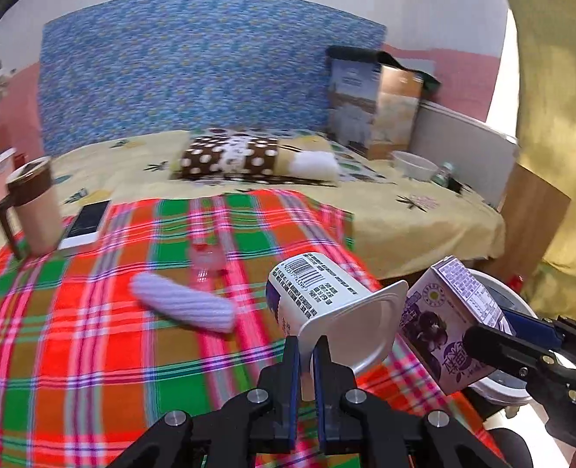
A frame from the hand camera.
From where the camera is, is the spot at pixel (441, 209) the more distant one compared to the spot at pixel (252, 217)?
Yes

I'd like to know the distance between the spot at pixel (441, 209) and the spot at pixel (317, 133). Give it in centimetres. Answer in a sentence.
The direct distance between the spot at pixel (441, 209) and the spot at pixel (317, 133) works out to 91.1 cm.

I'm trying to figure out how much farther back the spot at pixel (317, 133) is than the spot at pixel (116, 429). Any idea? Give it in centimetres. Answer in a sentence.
The range offset of the spot at pixel (317, 133) beyond the spot at pixel (116, 429) is 135.7 cm.

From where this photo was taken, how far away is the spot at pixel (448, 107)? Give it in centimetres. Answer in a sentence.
The spot at pixel (448, 107) is at a depth of 111.0 cm.

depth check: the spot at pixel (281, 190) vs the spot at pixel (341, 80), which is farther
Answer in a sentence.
Of the pair the spot at pixel (281, 190) and the spot at pixel (341, 80), the one farther out is the spot at pixel (341, 80).

